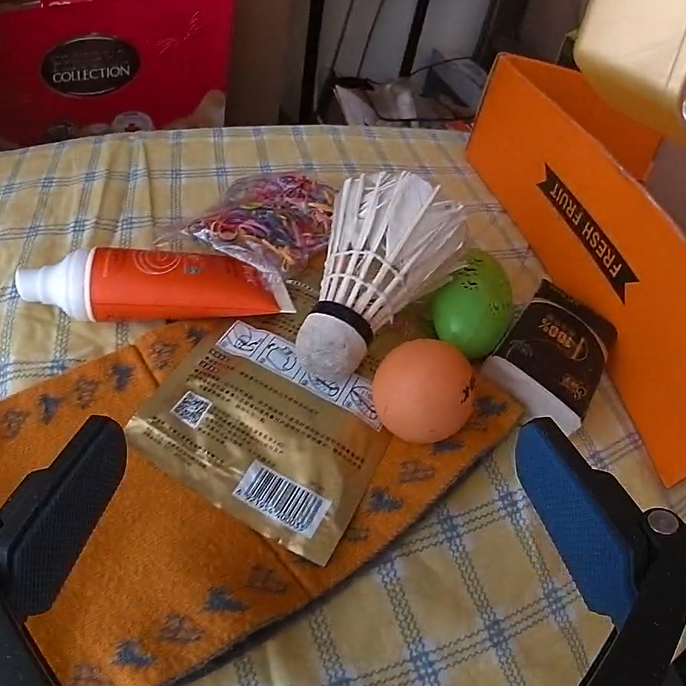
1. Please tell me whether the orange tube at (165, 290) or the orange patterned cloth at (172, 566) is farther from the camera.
the orange tube
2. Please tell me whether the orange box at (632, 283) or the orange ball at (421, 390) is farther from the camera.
the orange box
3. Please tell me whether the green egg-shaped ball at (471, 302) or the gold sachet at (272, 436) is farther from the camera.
the green egg-shaped ball
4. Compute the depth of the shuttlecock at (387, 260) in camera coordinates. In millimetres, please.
179 millimetres
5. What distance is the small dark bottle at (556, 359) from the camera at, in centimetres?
19.0 centimetres
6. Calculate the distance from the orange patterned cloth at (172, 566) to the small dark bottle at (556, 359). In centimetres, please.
17.3 centimetres
